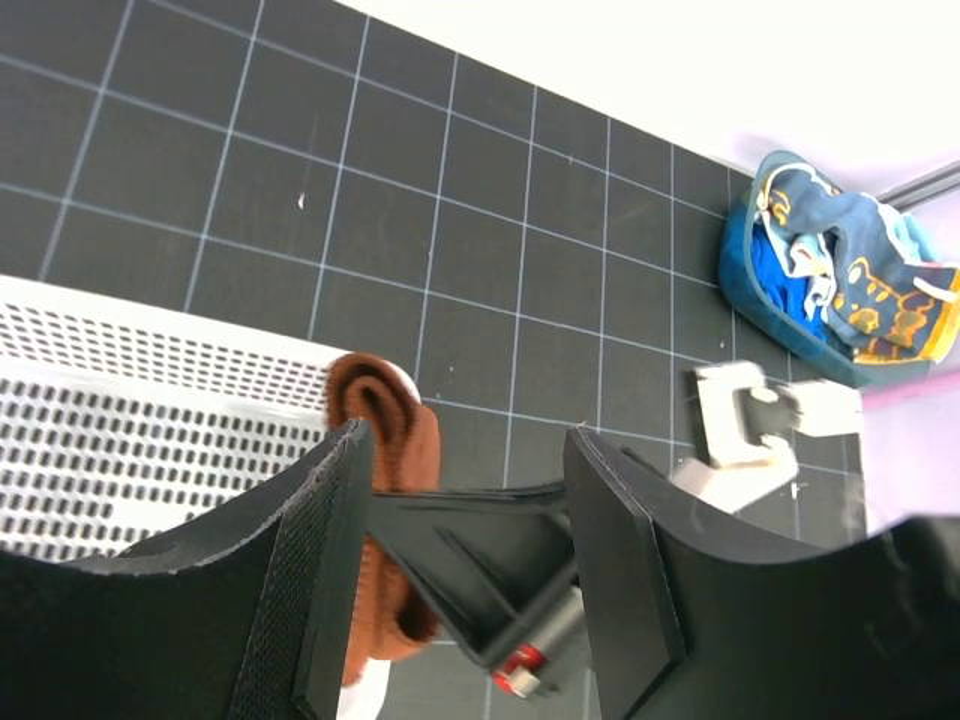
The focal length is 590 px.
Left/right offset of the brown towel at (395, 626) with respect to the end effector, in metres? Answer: About 0.03 m left.
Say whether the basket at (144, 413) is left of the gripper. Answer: yes
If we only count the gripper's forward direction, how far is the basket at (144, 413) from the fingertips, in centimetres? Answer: Estimated 18 cm.
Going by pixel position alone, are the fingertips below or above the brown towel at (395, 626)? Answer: In the picture, the fingertips are above the brown towel at (395, 626).
